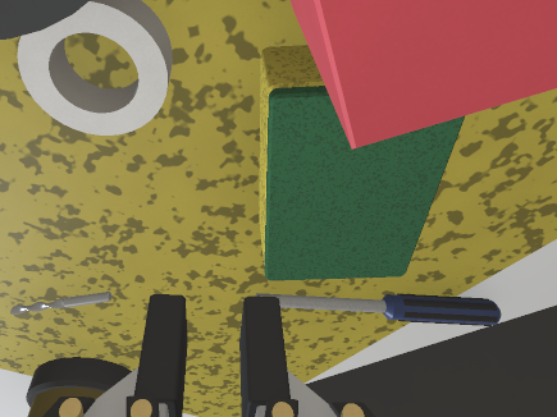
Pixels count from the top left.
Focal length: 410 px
How much left-right adjustment before the fingers are lined up with point column 400, row 150? In cm, please.
Right: 6.4cm
How far do the fingertips need to slide left or right to match up with the sponge seen at column 337, row 184? In cm, please.
Right: 4.5cm
Tell me whether the screwdriver seen at column 406, row 307 is left or right of the end effector.
Right
What's the straight-line gap from fingertip to the roll of tape seen at column 87, row 97? In cm, please.
~9.8cm
does the gripper need to shift left to line up with the drill bit seen at column 64, row 302
Yes
left or right of the gripper, point column 327, row 363?
Right
